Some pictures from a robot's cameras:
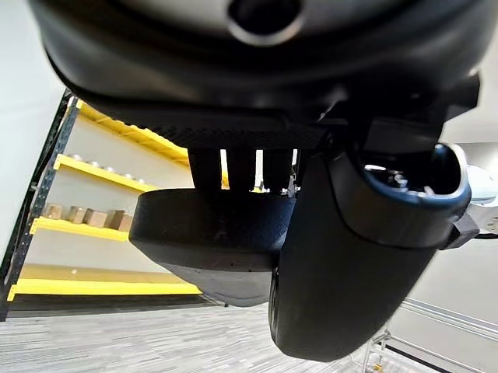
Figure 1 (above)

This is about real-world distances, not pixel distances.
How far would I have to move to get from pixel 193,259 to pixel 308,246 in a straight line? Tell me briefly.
Close to 4.7 centimetres.
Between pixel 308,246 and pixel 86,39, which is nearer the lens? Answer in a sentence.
Pixel 86,39 sits closer.
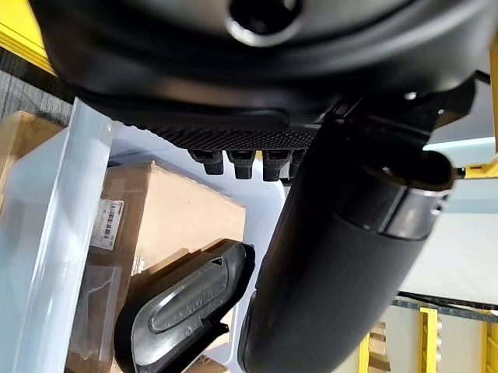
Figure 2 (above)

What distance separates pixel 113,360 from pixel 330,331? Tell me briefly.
Looks like 31.8 centimetres.
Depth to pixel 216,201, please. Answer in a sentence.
The camera is 43.9 centimetres from pixel 216,201.
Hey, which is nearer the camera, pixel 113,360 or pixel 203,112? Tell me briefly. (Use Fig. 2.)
Pixel 203,112, by the look of it.
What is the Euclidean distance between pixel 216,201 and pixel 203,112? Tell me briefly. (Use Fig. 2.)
approx 38.6 centimetres
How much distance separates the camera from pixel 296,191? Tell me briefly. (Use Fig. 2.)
About 6.5 centimetres from the camera.
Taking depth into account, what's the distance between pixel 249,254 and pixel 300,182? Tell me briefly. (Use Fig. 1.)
Close to 3.6 centimetres.
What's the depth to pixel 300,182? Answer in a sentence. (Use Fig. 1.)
Its depth is about 9.8 centimetres.
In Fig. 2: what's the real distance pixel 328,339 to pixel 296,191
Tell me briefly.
roughly 4.5 centimetres
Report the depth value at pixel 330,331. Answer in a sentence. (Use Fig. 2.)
It's about 6.8 centimetres away.
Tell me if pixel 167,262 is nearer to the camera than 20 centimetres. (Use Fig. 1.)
yes
